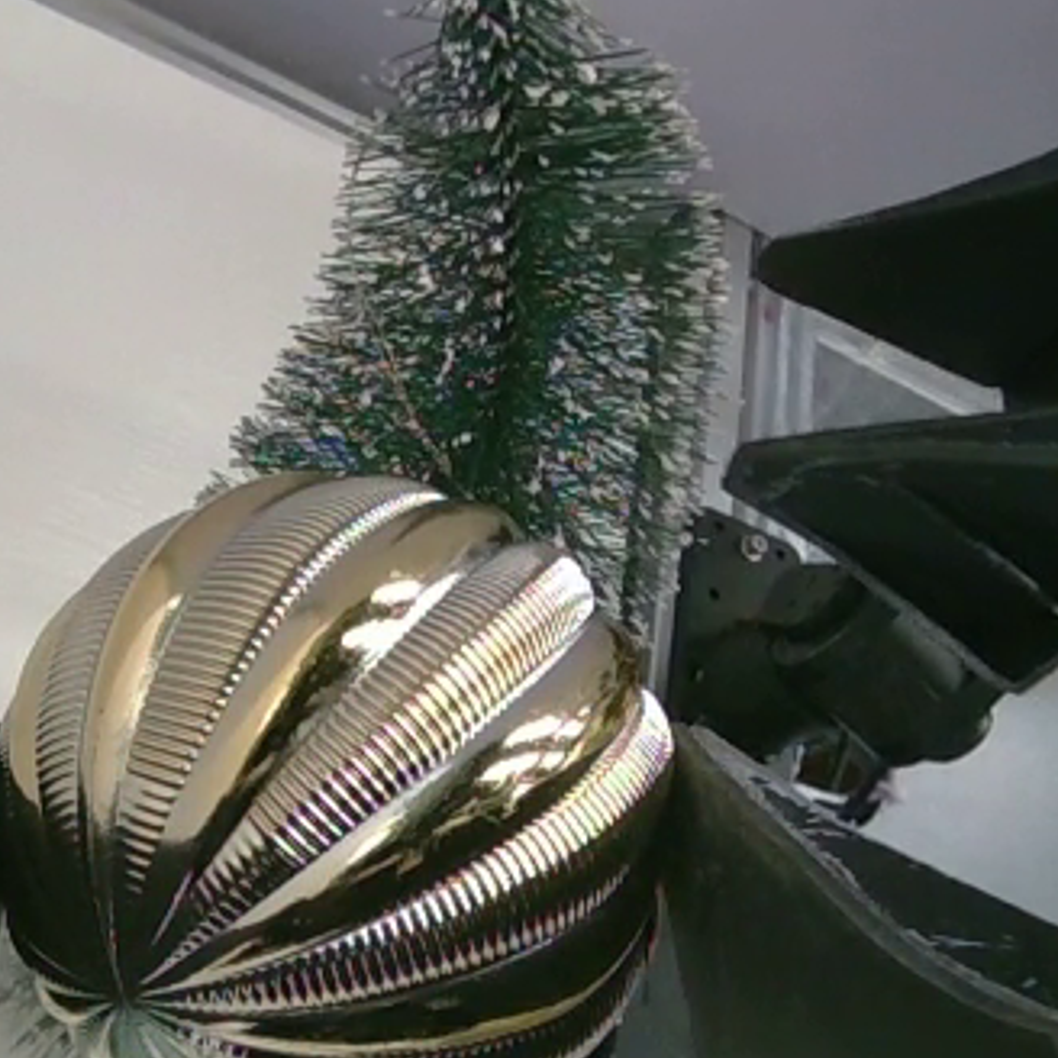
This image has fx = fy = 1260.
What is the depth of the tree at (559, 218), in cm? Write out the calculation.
Real span ≈ 6.7 cm
Edge pixels: (353, 152), (721, 271)
Apparent span = √((721 - 353)² + (271 - 152)²) = 387 px
Distance from the camera = focal length × real span / apparent span = 1260 × 6.7 / 387 = 21.8 cm
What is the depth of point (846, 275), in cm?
33.5
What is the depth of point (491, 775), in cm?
11.9
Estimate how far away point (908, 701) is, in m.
0.51
